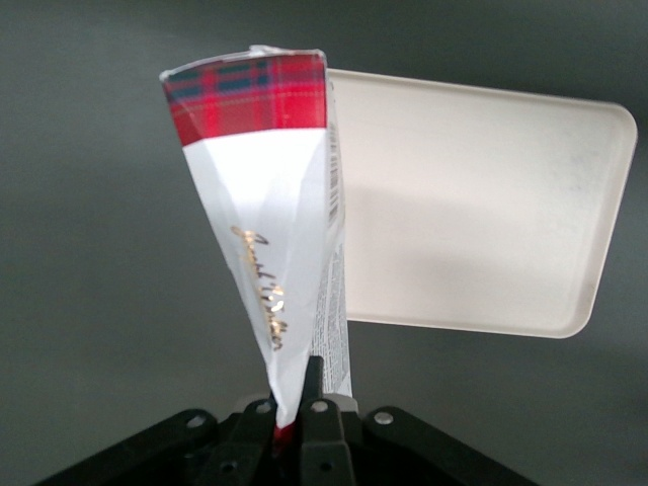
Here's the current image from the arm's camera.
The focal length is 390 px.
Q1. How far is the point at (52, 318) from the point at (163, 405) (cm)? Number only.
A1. 16.6

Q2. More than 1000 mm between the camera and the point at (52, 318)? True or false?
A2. False

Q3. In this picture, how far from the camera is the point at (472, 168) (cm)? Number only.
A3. 42.8

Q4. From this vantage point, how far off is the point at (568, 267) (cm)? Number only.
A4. 45.3

